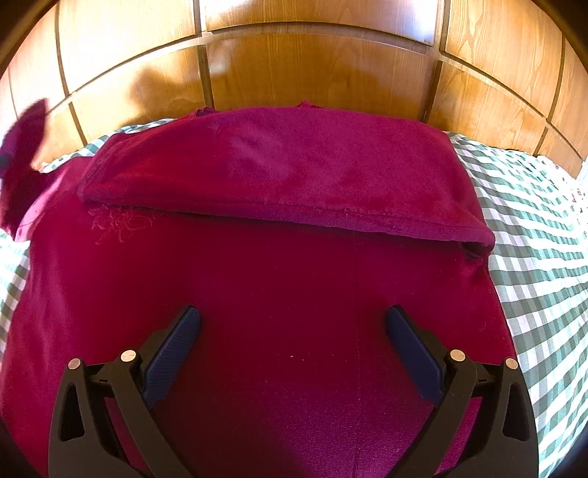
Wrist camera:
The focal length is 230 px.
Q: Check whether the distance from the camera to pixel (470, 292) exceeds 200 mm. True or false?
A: false
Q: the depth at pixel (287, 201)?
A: 12.7 cm.
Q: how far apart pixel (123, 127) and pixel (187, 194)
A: Approximately 41.3 cm.
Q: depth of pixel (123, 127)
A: I'd say 33.0 cm.
